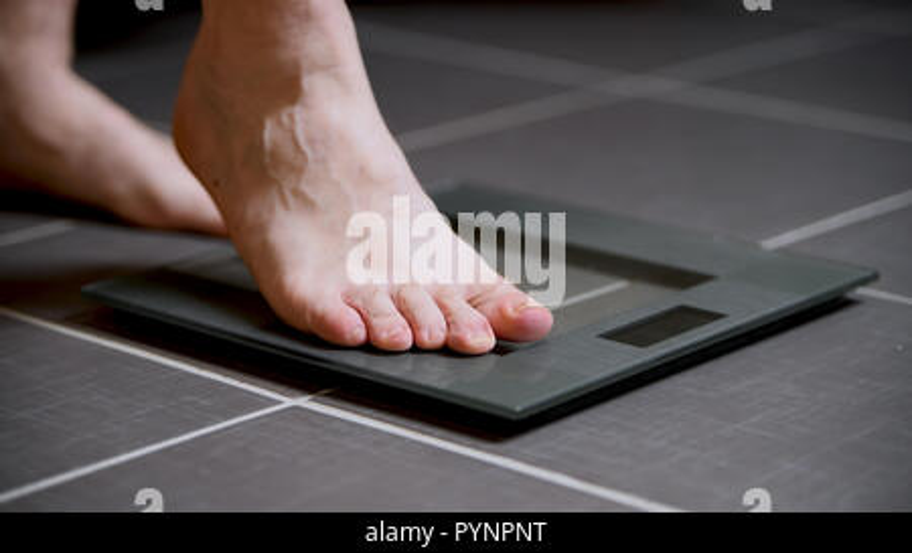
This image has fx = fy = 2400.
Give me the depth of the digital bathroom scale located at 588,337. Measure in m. about 1.14 m
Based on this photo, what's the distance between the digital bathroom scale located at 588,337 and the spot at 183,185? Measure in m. about 0.34 m
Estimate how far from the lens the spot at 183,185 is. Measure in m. about 1.39 m
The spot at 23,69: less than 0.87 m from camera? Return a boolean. false
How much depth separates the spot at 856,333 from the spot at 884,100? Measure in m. about 0.51 m
